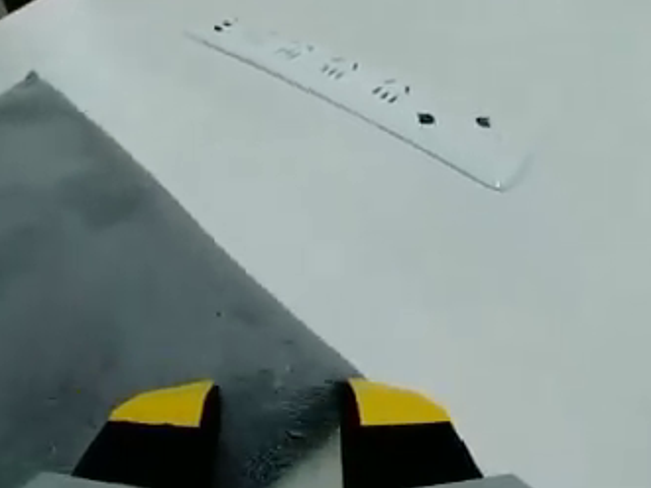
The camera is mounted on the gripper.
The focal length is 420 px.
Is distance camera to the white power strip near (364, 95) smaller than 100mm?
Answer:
nope
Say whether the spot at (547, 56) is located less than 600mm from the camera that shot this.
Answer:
yep
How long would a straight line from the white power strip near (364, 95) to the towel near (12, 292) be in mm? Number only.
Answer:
229
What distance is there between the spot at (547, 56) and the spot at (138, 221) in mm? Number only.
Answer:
320
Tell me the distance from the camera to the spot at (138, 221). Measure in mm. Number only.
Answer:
181
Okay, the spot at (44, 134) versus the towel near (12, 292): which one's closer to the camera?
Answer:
towel near (12, 292)
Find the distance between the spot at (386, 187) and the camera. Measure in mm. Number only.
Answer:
203
